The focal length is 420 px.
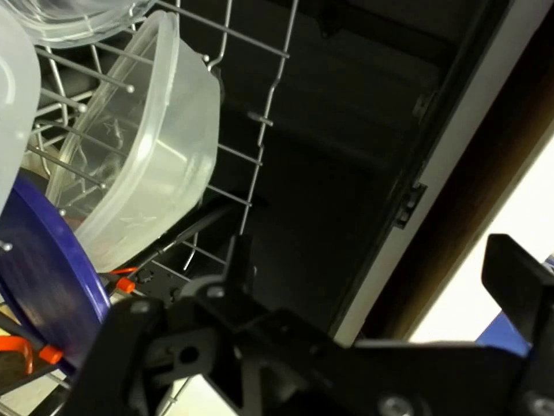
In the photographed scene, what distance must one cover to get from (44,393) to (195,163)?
302mm

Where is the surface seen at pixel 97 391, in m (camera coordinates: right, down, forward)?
(-0.034, 0.035, 0.082)

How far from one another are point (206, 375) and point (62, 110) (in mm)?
279

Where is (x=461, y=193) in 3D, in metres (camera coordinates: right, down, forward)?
(0.143, -0.011, 0.323)

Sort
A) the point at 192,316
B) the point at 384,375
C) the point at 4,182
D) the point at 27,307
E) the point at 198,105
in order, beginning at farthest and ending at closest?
1. the point at 27,307
2. the point at 198,105
3. the point at 4,182
4. the point at 192,316
5. the point at 384,375

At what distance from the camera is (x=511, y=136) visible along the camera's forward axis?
0.896ft

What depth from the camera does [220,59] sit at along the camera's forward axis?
1.250ft

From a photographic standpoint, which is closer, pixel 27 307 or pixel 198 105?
pixel 198 105

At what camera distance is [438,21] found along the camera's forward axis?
0.959ft

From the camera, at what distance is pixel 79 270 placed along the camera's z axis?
232 millimetres

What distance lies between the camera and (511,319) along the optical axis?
0.449ft

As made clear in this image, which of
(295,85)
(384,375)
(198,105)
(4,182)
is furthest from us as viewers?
(295,85)

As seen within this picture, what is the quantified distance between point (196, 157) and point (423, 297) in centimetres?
20.4

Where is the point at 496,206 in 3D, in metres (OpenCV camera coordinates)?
(0.136, -0.001, 0.257)

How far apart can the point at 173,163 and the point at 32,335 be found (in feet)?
0.63

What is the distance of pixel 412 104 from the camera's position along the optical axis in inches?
13.33

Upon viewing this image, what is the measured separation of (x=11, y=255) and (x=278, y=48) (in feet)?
0.82

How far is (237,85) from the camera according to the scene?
1.279 feet

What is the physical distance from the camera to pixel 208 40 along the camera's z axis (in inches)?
14.84

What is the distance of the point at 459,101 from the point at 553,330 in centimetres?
22.0

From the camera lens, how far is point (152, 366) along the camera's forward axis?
0.10 metres

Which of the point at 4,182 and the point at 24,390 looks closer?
the point at 4,182

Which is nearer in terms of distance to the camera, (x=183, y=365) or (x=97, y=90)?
(x=183, y=365)
